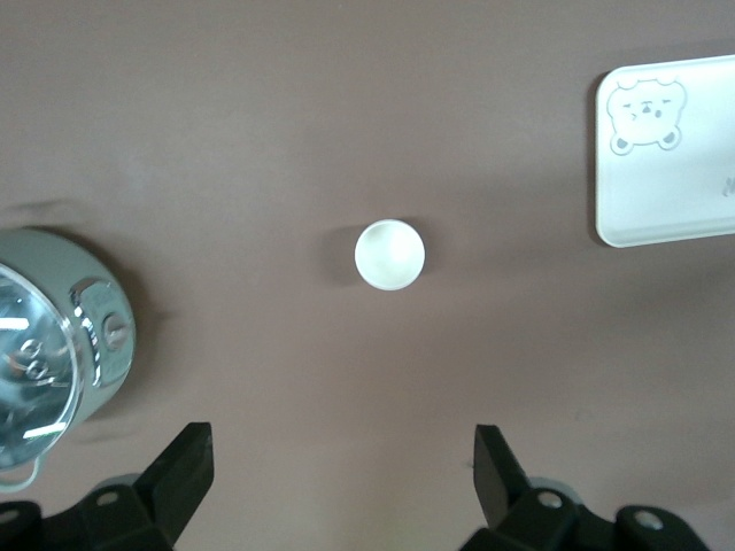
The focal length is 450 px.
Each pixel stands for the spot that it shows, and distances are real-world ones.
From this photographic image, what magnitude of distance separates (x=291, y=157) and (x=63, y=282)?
0.282 m

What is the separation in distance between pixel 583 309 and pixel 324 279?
358mm

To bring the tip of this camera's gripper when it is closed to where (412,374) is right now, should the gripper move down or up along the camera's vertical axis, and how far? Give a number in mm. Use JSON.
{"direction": "down", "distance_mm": 68}

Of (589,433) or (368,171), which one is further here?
(589,433)

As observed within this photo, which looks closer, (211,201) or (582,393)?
(211,201)

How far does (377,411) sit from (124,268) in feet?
1.258

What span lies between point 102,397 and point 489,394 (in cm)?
49.3

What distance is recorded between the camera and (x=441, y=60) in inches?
20.92

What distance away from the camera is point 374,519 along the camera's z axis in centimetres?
66.1

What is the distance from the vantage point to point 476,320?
0.605 meters

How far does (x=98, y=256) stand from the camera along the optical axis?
555 mm

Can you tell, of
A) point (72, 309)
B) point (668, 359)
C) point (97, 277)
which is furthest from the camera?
point (668, 359)

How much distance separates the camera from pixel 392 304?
59.3cm

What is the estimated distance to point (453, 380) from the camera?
62.1 centimetres

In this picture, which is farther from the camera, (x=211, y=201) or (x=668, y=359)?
(x=668, y=359)

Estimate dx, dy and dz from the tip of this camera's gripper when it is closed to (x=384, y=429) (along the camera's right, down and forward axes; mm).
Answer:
(29, 150, 467)

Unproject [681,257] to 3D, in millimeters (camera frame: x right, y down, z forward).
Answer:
(425, -31, 604)

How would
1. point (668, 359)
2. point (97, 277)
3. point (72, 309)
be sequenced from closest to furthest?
1. point (72, 309)
2. point (97, 277)
3. point (668, 359)

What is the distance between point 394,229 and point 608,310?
0.338 m

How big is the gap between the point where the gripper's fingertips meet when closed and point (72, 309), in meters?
0.411

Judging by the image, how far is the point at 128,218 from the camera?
0.548m

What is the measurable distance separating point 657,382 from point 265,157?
630 mm

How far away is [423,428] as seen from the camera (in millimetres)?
634

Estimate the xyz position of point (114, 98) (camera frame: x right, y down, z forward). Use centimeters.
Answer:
(-30.1, -21.4, 51.7)

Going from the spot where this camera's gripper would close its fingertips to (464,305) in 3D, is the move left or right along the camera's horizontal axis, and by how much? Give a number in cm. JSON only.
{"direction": "right", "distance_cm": 13.6}

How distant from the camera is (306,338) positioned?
59.5 centimetres

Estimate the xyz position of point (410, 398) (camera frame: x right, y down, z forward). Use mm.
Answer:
(55, 166, 623)
